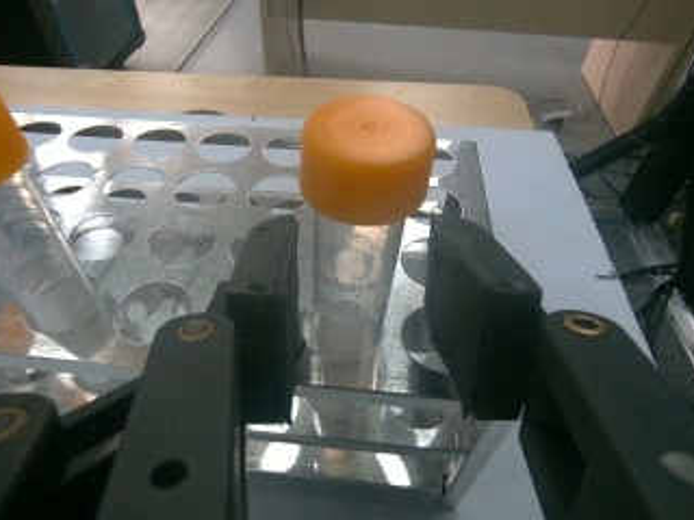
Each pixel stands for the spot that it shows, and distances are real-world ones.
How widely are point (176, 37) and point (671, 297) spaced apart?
2.058 metres

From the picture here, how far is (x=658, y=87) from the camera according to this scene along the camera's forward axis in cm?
134.5

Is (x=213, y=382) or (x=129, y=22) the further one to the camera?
(x=129, y=22)

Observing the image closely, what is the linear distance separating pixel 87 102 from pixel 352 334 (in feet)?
1.178

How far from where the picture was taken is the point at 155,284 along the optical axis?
118 mm

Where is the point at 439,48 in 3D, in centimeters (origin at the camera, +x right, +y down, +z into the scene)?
(39.5, -91.1, 204.0)

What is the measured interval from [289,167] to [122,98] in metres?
0.284

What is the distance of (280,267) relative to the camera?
8.1 cm

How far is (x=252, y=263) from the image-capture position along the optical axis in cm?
8.2

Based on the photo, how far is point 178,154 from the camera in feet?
0.515

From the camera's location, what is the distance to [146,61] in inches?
73.13

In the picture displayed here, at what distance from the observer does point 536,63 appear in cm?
196.4

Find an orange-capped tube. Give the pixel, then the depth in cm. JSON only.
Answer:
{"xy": [361, 228], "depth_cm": 7.4}

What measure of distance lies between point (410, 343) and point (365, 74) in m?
1.903

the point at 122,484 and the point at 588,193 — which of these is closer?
the point at 122,484

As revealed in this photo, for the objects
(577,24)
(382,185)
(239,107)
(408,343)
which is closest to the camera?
(382,185)

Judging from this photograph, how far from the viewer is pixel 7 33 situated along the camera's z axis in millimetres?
1185

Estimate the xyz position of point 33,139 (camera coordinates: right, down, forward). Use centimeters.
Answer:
(-11.2, -4.3, 16.3)
